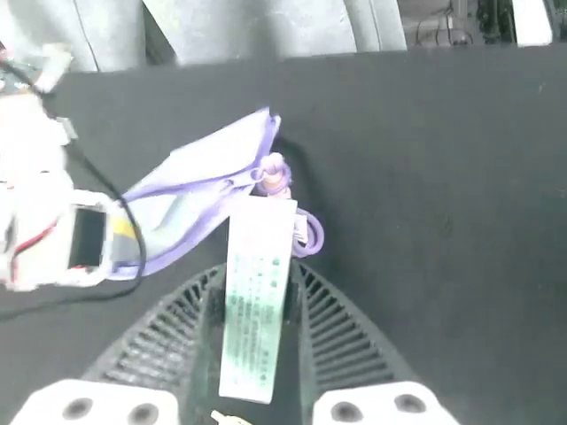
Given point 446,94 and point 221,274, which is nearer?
point 221,274

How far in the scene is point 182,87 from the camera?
0.483 meters

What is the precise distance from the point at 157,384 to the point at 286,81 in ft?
1.328

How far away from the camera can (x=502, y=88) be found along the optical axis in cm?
37.8

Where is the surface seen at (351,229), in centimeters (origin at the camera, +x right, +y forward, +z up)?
(6.7, 37.0, -2.1)

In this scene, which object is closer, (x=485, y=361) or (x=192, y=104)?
(x=485, y=361)

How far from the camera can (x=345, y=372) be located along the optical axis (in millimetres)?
87

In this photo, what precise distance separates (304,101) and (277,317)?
1.124 feet

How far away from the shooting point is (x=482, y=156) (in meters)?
0.362

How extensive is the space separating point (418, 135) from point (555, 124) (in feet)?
0.374

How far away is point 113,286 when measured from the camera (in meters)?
0.417

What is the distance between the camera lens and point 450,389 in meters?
0.308

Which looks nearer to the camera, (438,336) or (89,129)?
(438,336)

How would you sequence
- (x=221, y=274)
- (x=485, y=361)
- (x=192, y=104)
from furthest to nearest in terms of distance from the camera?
(x=192, y=104)
(x=485, y=361)
(x=221, y=274)

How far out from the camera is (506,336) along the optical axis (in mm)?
311

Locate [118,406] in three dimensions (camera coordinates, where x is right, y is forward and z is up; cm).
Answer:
(-2.9, 7.3, -3.6)

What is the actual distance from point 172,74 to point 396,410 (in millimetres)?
489

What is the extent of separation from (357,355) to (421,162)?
31.5cm

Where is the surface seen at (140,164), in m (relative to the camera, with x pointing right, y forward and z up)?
(-0.158, 0.462, 0.050)

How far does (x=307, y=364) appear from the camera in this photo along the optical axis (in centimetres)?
9.0

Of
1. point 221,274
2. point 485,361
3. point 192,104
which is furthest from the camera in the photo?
point 192,104

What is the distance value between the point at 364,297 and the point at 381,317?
21 mm

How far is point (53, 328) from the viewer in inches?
16.47
